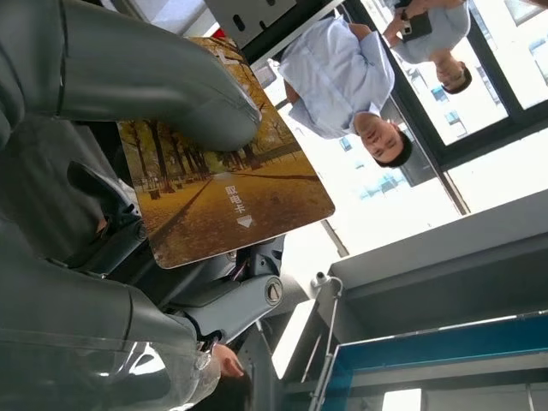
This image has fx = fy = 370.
Prompt: Roughly how far is the surface at x=366, y=244 from the surface at x=480, y=291 in the actual scene? In feet, please.
Response: 3.4

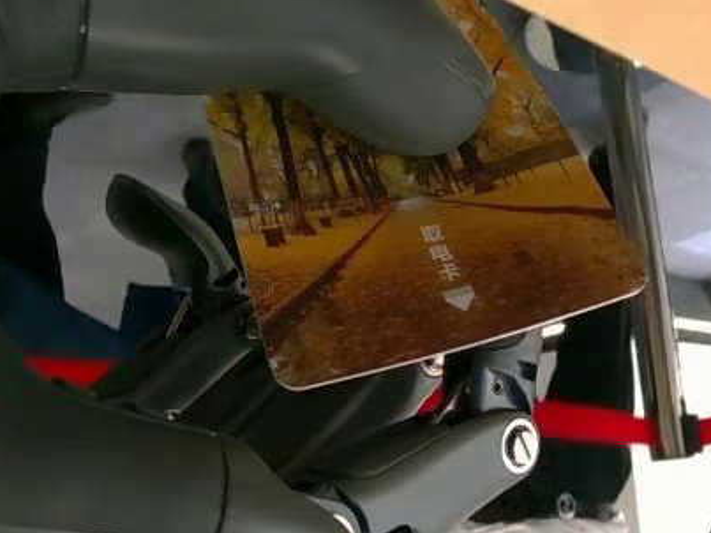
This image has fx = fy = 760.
Prompt: Roughly how far is the surface at x=683, y=165 from the surface at x=646, y=25 in the actual scene? In feet, please.
Response: 6.5

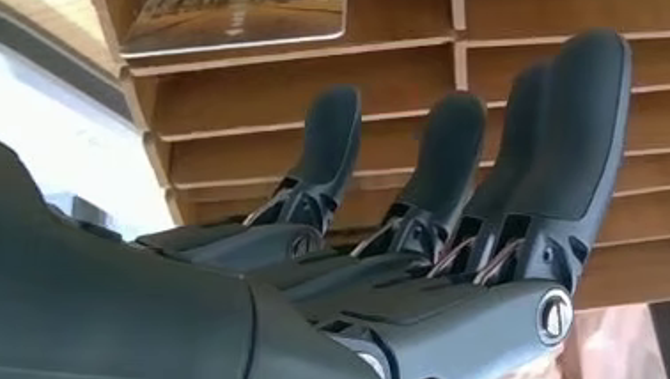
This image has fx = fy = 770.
Prompt: Roughly how far is the surface at x=470, y=0 from the surface at x=225, y=126 in the actual scene? In feet, please.
Response: 0.3

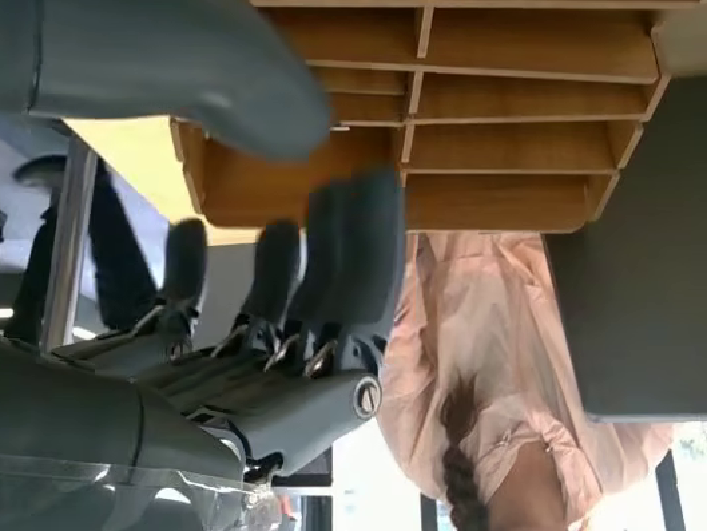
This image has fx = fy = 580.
Prompt: Roughly how far is the surface at x=378, y=478 from the box at x=501, y=84 in the actual scene? In feet, please.
Response: 10.9

